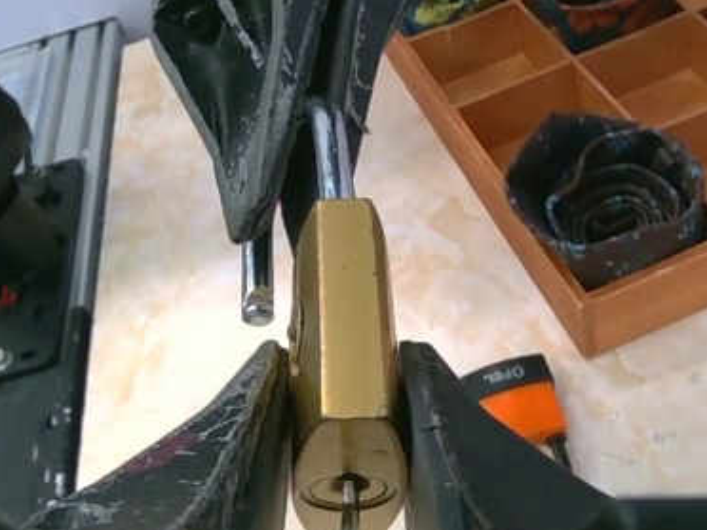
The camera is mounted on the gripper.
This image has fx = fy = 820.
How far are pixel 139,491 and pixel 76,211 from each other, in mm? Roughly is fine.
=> 567 millimeters.
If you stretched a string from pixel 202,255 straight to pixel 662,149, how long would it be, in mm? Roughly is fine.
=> 300 millimeters.
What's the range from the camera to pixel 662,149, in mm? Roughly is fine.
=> 429 millimeters.
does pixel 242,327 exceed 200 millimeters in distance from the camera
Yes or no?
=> Yes.
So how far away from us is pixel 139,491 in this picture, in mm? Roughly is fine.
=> 82 millimeters.
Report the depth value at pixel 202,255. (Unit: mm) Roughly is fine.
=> 559 millimeters.
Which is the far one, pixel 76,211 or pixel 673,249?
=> Pixel 76,211.
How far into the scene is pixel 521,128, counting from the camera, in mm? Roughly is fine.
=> 538 millimeters.
